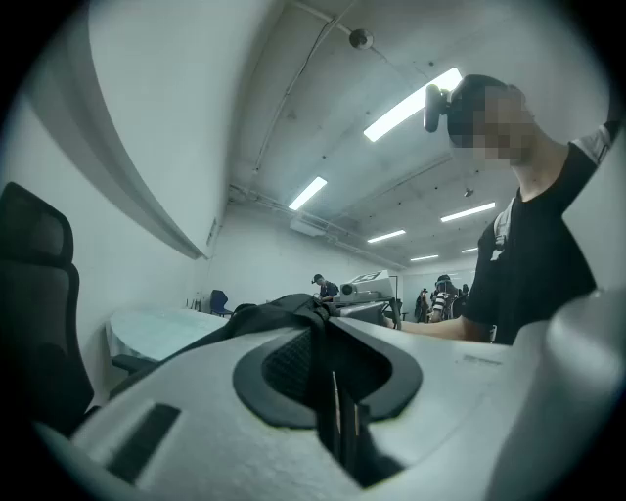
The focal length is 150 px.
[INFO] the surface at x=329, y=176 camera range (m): 2.95
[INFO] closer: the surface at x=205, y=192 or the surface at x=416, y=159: surface at x=205, y=192
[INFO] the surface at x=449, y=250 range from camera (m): 4.92
